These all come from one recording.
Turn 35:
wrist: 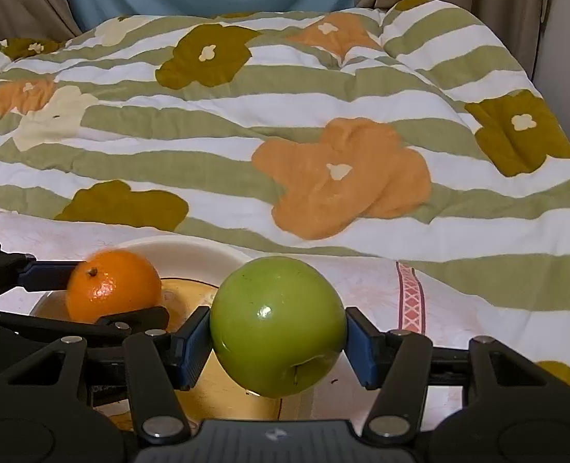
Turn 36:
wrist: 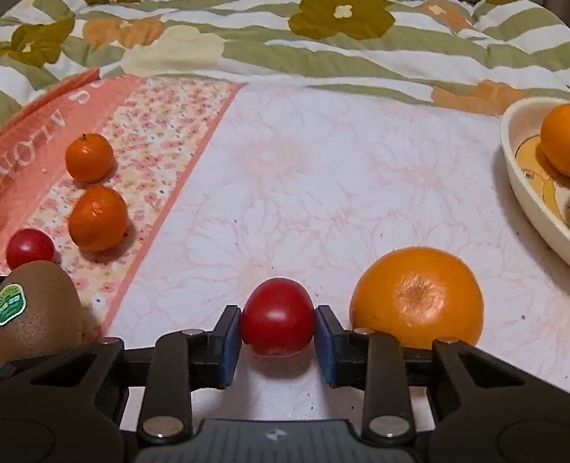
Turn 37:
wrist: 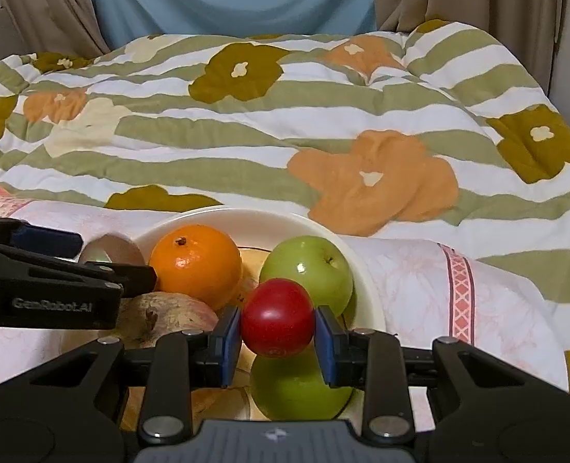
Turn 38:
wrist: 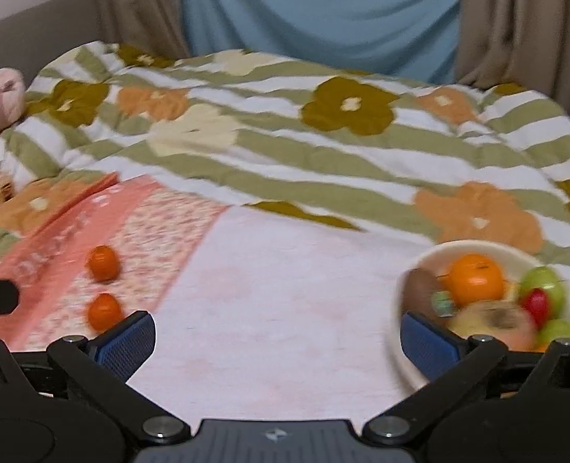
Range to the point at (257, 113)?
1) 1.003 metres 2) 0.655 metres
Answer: 1
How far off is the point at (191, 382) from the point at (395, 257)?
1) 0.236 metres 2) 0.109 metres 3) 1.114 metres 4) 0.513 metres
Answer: 1
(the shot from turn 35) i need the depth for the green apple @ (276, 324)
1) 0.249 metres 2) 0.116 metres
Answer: 2
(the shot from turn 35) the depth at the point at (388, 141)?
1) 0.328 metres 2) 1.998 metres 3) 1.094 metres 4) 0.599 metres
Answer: 4
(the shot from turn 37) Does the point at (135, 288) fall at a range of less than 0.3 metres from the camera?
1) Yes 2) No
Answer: 1
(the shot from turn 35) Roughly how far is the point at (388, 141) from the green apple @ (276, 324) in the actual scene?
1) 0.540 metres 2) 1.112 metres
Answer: 1
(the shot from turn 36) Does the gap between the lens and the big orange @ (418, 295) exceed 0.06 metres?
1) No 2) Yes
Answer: 2
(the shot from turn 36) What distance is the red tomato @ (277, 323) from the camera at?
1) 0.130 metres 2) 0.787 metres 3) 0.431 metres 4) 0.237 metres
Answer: 1
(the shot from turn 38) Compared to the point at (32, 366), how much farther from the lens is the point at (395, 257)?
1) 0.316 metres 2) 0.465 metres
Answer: 1
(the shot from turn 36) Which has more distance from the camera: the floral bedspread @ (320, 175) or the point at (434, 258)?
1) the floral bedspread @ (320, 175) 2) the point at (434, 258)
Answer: 1
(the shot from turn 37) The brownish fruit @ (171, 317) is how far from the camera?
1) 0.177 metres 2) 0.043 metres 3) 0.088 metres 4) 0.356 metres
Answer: 1
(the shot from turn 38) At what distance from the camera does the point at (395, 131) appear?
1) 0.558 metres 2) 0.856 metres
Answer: 2
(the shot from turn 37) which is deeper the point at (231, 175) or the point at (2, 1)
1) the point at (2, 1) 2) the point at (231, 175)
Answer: 1
